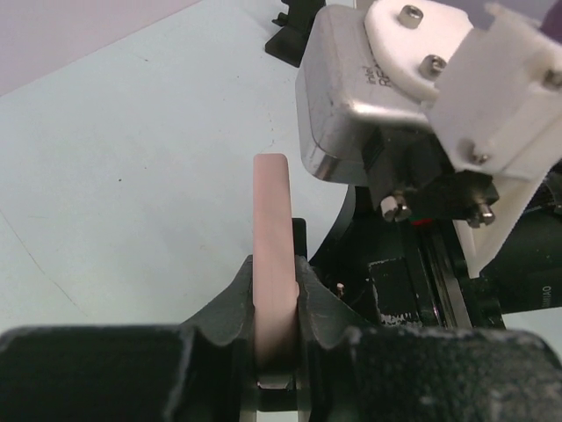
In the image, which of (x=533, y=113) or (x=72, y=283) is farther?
(x=72, y=283)

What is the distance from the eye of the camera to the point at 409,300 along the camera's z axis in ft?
0.37

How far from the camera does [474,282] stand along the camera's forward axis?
111 mm

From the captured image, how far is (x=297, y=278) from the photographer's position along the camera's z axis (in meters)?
0.11

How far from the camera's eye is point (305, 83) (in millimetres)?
96

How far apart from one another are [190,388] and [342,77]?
2.65 inches

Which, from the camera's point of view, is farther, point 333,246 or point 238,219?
point 238,219

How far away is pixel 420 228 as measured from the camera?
0.12 meters

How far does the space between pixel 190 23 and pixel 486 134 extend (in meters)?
0.59

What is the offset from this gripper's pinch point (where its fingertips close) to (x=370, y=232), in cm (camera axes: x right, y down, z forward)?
(4.4, -0.8, 1.9)

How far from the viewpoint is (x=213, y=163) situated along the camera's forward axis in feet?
1.41

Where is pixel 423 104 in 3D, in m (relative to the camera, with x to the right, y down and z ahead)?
(0.030, -0.023, 0.073)

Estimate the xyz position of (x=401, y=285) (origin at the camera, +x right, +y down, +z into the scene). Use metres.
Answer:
(0.039, 0.024, 0.114)

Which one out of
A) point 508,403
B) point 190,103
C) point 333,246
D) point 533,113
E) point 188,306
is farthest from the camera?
point 190,103

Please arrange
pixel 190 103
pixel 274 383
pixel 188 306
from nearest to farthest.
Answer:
pixel 274 383 → pixel 188 306 → pixel 190 103

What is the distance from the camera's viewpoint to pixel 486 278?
0.11 metres

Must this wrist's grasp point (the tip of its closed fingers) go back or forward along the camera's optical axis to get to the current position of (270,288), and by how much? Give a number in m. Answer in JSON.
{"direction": "back", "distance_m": 0.050}

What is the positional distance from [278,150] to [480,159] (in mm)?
380

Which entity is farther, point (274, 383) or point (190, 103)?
point (190, 103)

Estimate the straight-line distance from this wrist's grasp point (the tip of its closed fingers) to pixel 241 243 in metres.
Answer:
0.24

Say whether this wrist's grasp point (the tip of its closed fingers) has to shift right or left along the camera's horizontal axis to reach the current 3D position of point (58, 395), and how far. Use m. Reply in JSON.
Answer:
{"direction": "left", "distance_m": 0.018}

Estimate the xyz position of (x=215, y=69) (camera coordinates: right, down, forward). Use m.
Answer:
(-0.100, -0.212, 0.501)

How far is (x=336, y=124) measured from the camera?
0.08 metres

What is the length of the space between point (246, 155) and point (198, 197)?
0.08 metres

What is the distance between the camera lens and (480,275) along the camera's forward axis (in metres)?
0.11

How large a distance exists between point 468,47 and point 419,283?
0.07 m

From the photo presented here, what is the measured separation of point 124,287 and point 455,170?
36.3cm
